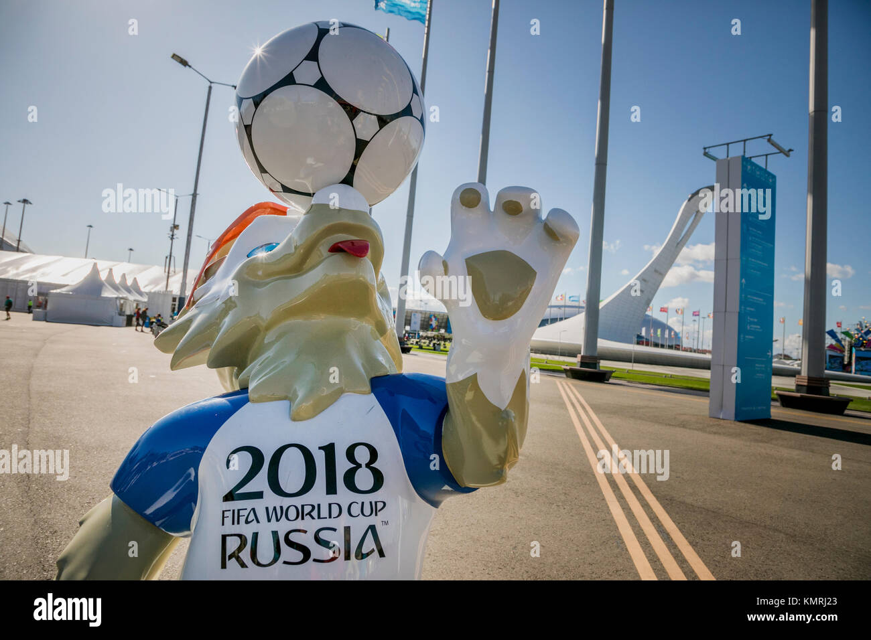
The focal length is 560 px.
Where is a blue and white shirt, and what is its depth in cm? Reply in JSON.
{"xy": [297, 483], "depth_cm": 98.4}
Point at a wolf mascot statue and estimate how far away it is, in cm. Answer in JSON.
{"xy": [329, 396], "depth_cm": 105.8}
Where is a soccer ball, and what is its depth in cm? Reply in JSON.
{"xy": [328, 113], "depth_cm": 124.6}
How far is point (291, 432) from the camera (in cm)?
101.9
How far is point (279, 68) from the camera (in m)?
1.28
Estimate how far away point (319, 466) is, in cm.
99.9
